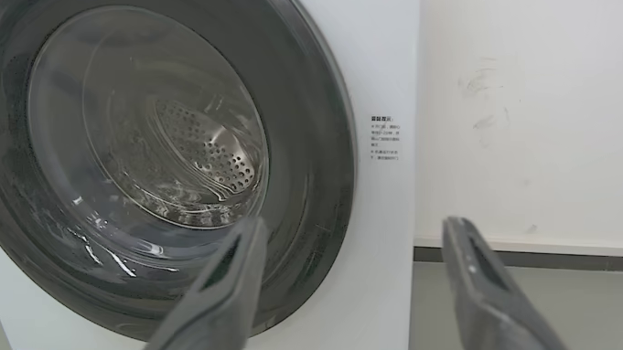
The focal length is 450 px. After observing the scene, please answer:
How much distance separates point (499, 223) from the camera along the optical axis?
1076mm

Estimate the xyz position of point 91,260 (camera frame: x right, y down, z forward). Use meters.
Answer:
(-0.274, 0.107, 0.576)

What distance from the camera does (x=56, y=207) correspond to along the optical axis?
1.934 feet

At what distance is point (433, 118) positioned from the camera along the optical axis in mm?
1032

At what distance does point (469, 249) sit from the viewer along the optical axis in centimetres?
9.4

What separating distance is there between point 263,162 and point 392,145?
0.161 m

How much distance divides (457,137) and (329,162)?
0.685 metres

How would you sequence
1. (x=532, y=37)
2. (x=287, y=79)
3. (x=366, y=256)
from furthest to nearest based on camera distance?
(x=532, y=37)
(x=366, y=256)
(x=287, y=79)

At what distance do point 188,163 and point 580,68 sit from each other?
834 mm

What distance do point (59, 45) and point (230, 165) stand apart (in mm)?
230

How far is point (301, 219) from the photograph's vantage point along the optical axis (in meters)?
0.474

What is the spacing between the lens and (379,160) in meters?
0.470

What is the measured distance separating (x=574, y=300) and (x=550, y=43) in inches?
22.41

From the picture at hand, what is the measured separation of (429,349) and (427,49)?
63.5 cm

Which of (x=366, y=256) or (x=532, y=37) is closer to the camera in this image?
(x=366, y=256)

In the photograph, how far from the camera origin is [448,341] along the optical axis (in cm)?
86.7

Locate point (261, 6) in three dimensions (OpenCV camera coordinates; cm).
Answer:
(-4.3, -14.5, 40.1)

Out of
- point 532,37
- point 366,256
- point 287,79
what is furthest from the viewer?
point 532,37

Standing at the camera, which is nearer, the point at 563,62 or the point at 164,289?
the point at 164,289

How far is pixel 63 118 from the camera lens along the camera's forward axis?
0.588 m

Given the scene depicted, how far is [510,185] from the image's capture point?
1.042m

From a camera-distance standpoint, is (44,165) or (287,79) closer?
(287,79)

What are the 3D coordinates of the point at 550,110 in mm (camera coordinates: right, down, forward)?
(529, -147, 971)
